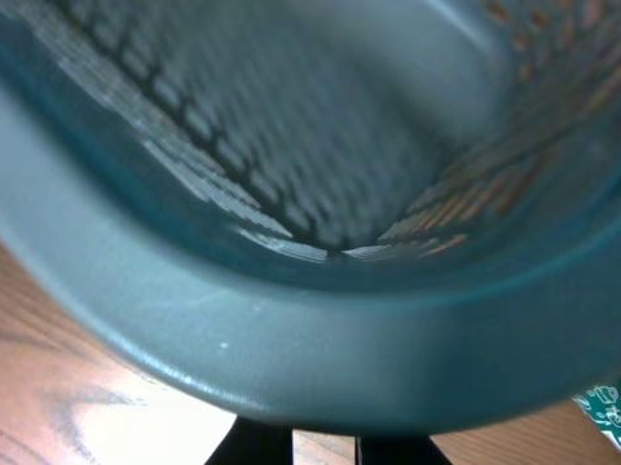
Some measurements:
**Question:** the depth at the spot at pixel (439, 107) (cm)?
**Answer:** Roughly 31.1 centimeters.

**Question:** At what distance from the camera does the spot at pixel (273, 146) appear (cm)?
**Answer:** Roughly 31.8 centimeters from the viewpoint.

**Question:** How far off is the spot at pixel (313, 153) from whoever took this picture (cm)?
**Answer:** I'd estimate 31.5 centimeters.

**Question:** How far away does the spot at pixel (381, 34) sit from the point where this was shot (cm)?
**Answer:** It's roughly 32.4 centimeters from the lens.

